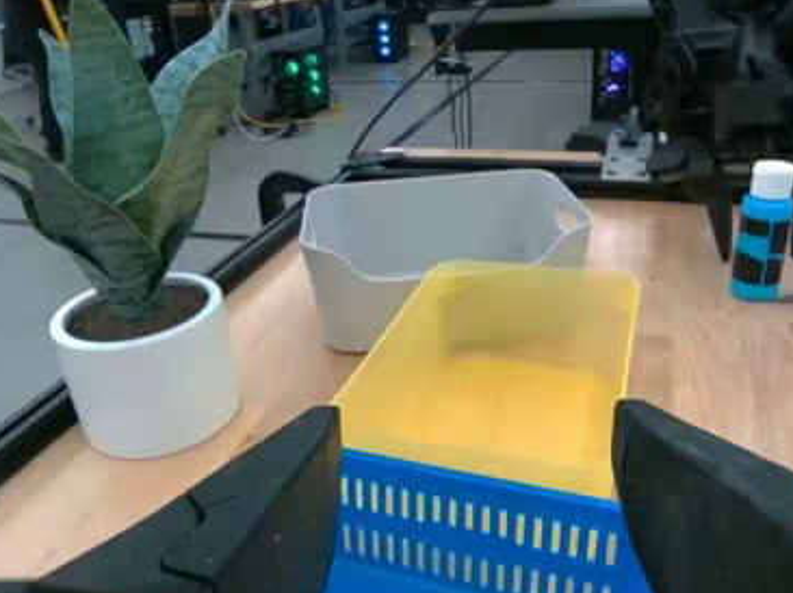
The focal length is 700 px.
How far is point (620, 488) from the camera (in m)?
0.103
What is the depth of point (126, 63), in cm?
31.9
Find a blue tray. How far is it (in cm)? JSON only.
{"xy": [486, 587], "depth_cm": 28.8}
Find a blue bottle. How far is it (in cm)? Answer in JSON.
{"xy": [765, 211], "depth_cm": 47.6}
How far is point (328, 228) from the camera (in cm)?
55.3
